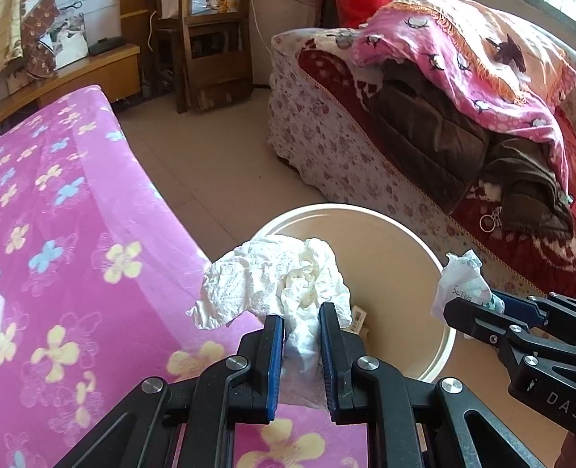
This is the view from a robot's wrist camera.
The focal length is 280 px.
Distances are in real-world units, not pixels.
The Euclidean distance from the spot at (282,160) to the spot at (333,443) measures 98.3 cm.
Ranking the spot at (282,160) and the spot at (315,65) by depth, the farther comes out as the spot at (282,160).
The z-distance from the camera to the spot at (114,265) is 19.0 cm.
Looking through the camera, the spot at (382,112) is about 49.0 cm away.
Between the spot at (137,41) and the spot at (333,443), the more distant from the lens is the spot at (137,41).
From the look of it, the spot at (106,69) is 91.9 cm from the camera.
